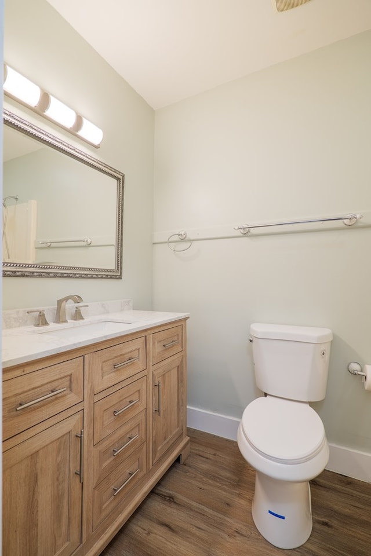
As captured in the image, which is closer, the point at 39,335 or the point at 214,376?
the point at 39,335

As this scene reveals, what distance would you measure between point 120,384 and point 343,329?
4.13 ft

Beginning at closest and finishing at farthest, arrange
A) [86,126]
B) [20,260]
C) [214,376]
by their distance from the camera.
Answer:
[20,260]
[86,126]
[214,376]

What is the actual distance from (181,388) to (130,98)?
2031 millimetres

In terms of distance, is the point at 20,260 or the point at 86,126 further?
the point at 86,126

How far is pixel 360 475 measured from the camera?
1.43 meters

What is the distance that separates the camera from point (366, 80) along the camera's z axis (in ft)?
4.75

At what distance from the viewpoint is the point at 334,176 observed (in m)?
1.51

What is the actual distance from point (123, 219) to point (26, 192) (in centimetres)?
68

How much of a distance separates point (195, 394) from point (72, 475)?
1177 mm

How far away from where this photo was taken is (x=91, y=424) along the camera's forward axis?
3.07ft

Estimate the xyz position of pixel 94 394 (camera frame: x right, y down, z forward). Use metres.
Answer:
(-0.34, 0.43, 0.95)

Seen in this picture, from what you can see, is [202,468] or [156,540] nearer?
[156,540]

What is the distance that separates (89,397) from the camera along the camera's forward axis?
931mm

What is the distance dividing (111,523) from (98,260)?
1.26 meters

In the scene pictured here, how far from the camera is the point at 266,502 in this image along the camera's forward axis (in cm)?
112

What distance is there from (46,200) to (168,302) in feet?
3.61

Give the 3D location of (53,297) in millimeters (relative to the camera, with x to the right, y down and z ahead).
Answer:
(-687, 101, 1330)

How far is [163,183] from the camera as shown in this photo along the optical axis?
2.08 metres

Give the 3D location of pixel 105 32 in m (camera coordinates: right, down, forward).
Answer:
(-0.46, -1.41, 1.48)

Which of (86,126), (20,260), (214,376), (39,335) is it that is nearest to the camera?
(39,335)

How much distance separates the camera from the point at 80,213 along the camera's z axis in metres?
1.50

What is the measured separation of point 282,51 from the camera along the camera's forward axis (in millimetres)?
1588
